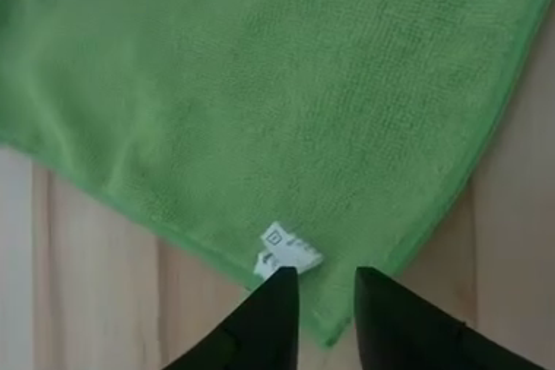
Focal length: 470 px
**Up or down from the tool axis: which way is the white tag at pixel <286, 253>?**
down

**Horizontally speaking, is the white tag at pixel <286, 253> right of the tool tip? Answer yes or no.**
no

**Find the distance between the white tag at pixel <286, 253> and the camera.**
~18.0 centimetres

